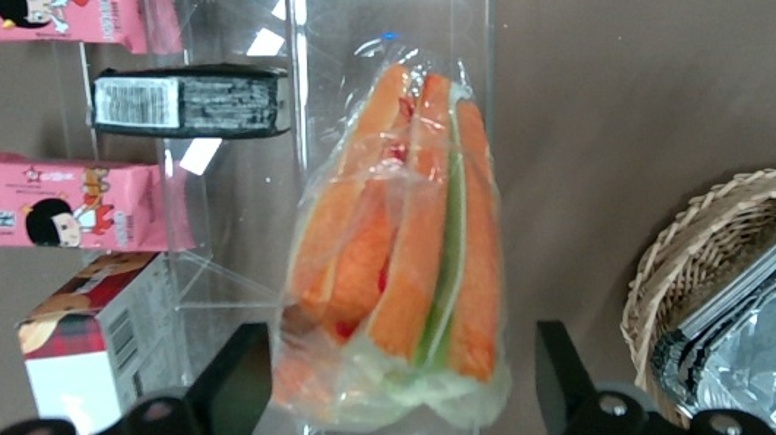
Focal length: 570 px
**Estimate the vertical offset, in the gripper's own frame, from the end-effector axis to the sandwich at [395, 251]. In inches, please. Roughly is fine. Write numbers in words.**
up: one inch

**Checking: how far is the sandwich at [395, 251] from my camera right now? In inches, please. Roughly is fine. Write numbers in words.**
five inches

